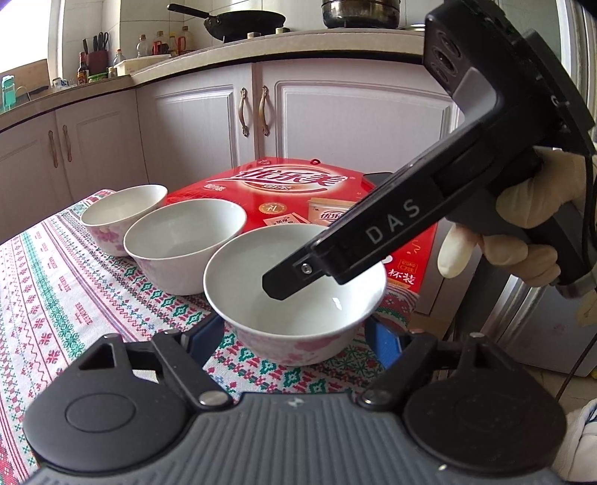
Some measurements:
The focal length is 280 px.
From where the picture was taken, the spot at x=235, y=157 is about 0.799 m away.
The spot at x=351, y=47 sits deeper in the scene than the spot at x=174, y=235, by 0.206 m.
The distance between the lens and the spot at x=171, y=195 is 0.444 m.
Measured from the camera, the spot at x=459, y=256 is 0.137 m away.
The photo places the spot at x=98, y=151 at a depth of 0.832 m.
